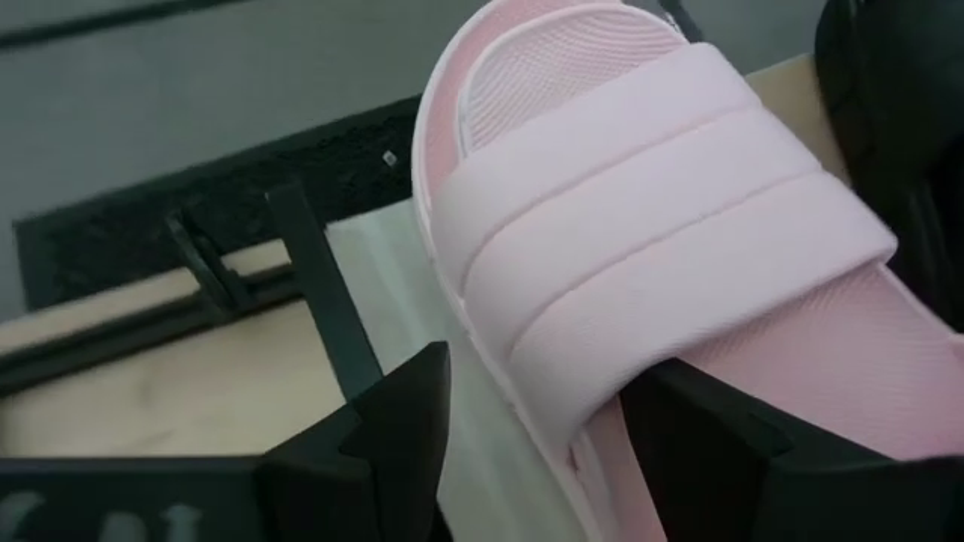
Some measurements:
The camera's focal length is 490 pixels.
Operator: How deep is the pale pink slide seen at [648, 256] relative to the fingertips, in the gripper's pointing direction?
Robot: 1.3 centimetres
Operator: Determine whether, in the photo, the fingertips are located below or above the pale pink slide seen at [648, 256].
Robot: below
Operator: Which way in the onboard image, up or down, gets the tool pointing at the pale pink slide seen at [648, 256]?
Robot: up
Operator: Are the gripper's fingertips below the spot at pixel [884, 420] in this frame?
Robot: no
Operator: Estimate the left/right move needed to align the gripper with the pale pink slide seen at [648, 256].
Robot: right: 2.8 centimetres
